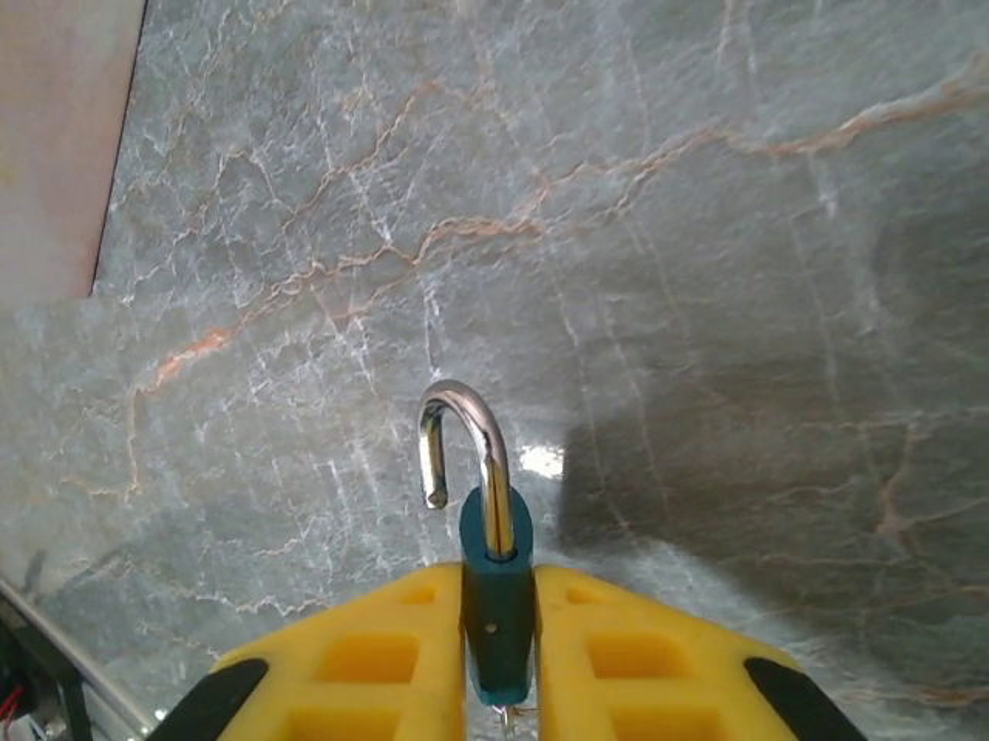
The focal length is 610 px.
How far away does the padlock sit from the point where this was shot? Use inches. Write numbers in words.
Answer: Three inches.
